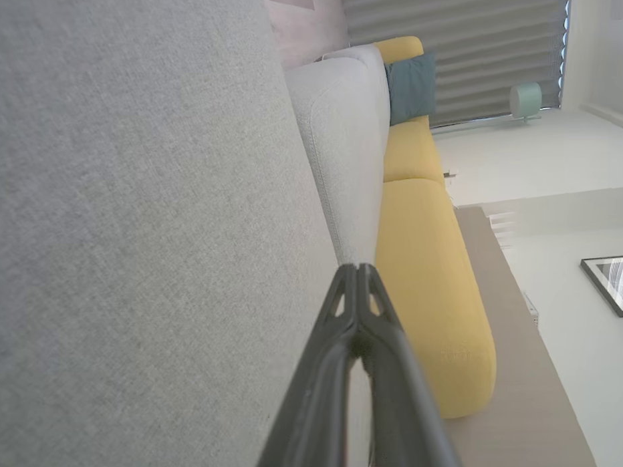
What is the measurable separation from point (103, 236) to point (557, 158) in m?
2.849

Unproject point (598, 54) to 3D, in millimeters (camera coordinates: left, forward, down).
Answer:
(-2767, 2796, -1759)

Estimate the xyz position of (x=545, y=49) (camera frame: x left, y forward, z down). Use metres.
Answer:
(-2.285, 2.940, -1.832)

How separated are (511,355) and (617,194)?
1477mm

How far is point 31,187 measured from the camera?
0.419 feet

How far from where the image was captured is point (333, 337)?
0.242ft

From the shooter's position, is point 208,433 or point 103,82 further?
point 208,433

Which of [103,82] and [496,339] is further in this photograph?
[496,339]

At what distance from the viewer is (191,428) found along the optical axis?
0.597 feet

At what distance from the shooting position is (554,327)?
1318 millimetres

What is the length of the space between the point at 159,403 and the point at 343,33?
3.524 m

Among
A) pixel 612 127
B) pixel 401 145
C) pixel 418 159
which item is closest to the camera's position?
pixel 418 159

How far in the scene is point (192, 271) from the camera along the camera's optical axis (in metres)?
0.194

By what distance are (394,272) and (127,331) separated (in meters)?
0.958

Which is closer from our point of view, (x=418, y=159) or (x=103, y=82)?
(x=103, y=82)

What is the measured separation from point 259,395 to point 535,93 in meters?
3.500

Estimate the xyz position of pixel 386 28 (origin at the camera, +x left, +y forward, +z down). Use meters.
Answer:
(-0.734, 3.200, -2.033)

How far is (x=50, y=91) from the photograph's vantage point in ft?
0.450

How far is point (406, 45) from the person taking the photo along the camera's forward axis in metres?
2.530

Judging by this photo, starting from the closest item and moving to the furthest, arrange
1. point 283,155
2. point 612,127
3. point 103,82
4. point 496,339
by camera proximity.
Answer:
point 103,82 → point 283,155 → point 496,339 → point 612,127

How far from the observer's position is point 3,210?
0.119 meters

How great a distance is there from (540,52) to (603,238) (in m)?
2.271

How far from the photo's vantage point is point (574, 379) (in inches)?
43.24
